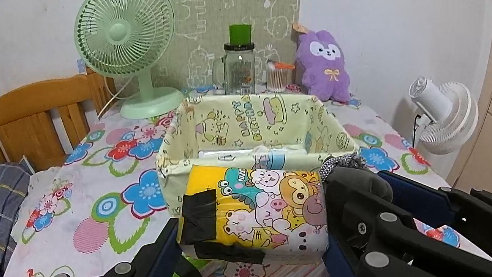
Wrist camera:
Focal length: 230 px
Prompt: For reaching the green desk fan located at x=124, y=26, does the pale yellow fabric-lined storage box located at x=297, y=131 go up or down in the picture?
Response: up

Prompt: To get the yellow cartoon-printed tissue pack located at x=242, y=215 over to the pale yellow fabric-lined storage box located at x=297, y=131, would it have to move closer to the camera or farther from the camera?
Response: farther

Prompt: Which horizontal direction does the yellow cartoon-printed tissue pack located at x=242, y=215 take toward the green desk fan located at x=124, y=26 in this image, right or left?
Response: left

Prompt: In the image, should the yellow cartoon-printed tissue pack located at x=242, y=215 move up or down to reach the pale yellow fabric-lined storage box located at x=297, y=131?
Response: up

Prompt: Please say whether the pale yellow fabric-lined storage box located at x=297, y=131 appears left or right of the green desk fan located at x=124, y=26 in the photo.
Response: right

Prompt: depth check: moving the yellow cartoon-printed tissue pack located at x=242, y=215 to the green desk fan located at x=124, y=26, does it go closer to the camera or farther from it?
Response: farther

